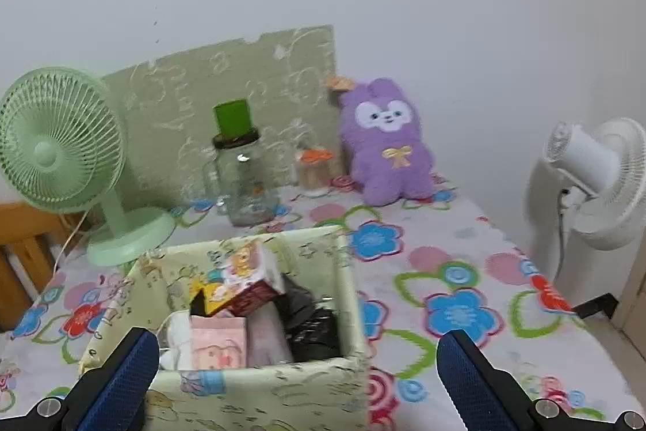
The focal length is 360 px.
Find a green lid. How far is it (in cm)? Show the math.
Pixel: (234, 120)
Opposite edges: (229, 101), (238, 136)
Apparent size = sqrt((238 - 229)**2 + (136 - 101)**2) = 36 px
True size ~ 5.1 cm
Depth = focal length * true size / apparent size = 360 * 5.1 / 36 = 51.0 cm
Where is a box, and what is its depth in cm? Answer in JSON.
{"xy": [310, 399], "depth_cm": 19.5}
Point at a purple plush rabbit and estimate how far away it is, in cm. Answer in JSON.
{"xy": [381, 125], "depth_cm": 51.7}
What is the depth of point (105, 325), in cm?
23.8
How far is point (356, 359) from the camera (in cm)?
18.4
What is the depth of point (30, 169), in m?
0.373
